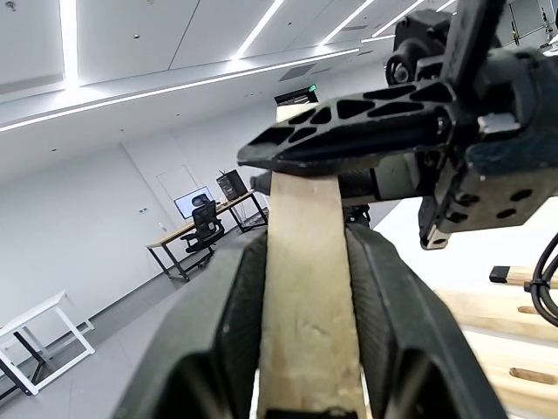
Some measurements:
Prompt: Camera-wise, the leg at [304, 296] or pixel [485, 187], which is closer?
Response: The leg at [304, 296].

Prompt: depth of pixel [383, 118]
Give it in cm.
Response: 9.5 cm.

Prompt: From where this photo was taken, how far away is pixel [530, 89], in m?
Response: 0.097 m.

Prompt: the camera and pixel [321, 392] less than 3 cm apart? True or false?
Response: False.

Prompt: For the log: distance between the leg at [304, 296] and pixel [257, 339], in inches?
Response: 0.7 in.

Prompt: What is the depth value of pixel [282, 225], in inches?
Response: 3.5 in.

